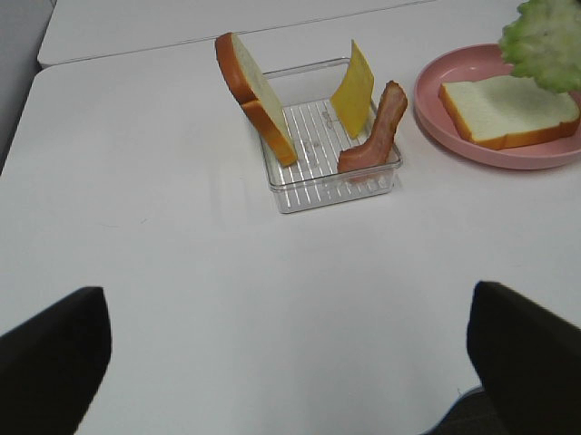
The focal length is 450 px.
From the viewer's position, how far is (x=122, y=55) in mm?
686

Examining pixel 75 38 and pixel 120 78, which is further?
pixel 75 38

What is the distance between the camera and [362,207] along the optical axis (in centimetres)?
46.1

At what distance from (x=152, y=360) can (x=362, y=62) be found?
1.193 feet

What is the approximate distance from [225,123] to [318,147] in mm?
126

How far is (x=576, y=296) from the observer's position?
0.38 meters

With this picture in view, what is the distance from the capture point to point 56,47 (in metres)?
0.71

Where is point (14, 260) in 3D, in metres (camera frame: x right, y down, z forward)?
(-0.274, 0.063, 0.452)

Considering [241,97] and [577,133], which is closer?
[241,97]

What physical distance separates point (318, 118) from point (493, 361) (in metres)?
0.47

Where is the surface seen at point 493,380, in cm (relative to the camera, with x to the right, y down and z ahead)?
(5.0, 4.4, 11.0)

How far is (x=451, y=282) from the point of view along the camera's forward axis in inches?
15.66

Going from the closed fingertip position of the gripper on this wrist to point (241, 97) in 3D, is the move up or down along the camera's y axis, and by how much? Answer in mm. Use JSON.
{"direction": "up", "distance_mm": 127}

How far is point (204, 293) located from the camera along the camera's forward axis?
411mm

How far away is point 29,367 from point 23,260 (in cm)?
42.6

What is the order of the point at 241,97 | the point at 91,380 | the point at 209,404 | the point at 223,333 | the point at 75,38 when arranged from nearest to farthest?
the point at 91,380
the point at 209,404
the point at 223,333
the point at 241,97
the point at 75,38

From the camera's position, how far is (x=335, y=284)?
15.97 inches

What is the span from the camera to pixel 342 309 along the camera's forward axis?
389mm

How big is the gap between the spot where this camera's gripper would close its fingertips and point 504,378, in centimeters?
5.4

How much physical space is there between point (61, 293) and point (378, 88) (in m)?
0.43

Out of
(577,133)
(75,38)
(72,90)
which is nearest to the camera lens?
(577,133)

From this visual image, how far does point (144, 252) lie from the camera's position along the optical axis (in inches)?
17.53

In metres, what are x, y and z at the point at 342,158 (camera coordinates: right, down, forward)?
(0.057, -0.042, 0.476)

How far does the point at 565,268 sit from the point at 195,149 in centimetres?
40.0

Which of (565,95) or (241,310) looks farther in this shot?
(565,95)

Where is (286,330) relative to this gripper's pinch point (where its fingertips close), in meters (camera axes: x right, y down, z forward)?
(-0.002, 0.081, 0.260)

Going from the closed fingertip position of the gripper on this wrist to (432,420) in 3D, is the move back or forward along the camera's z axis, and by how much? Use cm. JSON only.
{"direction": "forward", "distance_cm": 20.7}
